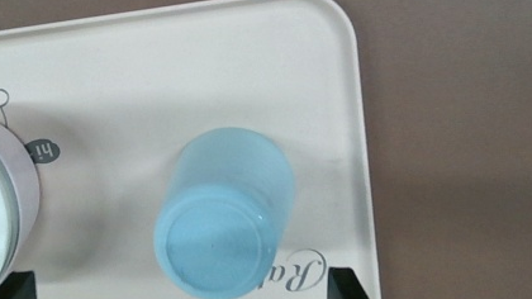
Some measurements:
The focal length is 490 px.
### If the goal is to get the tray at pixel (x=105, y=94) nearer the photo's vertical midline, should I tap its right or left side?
left

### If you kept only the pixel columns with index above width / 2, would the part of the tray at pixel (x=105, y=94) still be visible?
no

